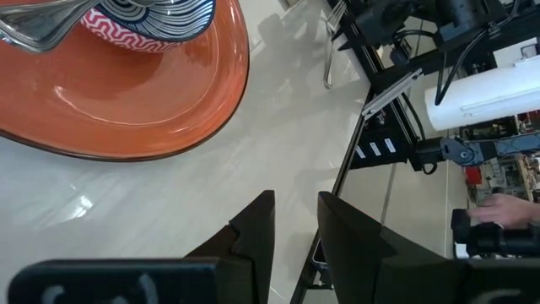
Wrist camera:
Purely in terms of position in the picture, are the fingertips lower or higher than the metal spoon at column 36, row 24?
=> Lower
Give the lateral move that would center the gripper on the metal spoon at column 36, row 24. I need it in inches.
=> left by 4.4
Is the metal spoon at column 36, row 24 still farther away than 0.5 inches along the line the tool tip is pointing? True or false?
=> True
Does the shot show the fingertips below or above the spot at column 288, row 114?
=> Below
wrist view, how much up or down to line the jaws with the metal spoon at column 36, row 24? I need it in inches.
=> up by 2.7
